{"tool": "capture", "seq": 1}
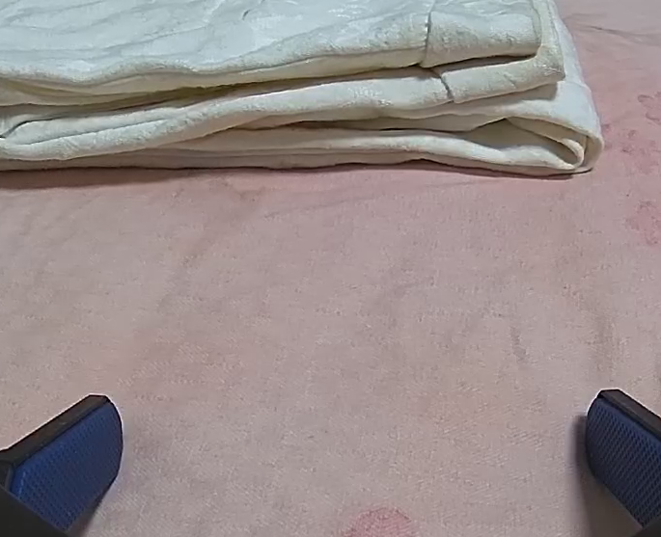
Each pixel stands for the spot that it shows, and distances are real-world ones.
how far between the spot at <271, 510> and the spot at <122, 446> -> approx. 3.3 cm
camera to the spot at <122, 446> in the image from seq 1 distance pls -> approx. 13.6 cm
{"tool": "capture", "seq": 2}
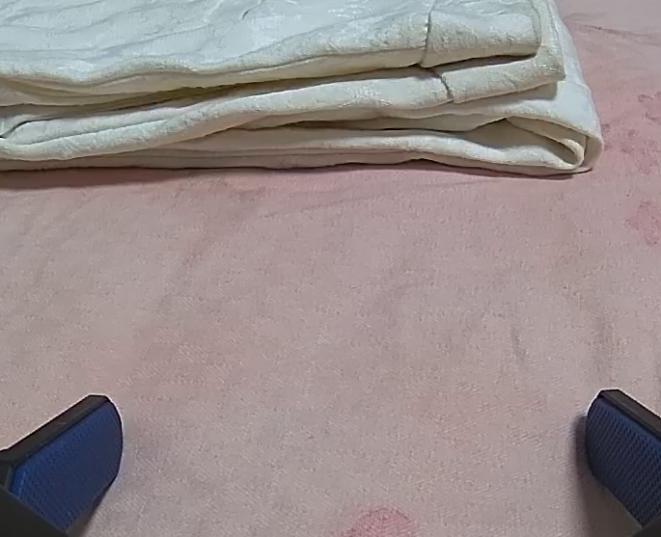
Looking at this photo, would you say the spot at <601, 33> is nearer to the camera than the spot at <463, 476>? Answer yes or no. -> no
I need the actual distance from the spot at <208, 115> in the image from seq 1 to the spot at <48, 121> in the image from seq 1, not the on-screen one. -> approx. 5.1 cm
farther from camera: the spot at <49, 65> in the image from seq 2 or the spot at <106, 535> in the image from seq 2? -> the spot at <49, 65> in the image from seq 2
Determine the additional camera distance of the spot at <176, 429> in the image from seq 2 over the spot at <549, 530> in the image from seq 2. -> approx. 2.1 cm
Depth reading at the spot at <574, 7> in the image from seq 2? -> approx. 30.7 cm
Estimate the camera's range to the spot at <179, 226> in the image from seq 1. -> approx. 19.4 cm
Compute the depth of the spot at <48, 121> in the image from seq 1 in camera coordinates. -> approx. 20.2 cm
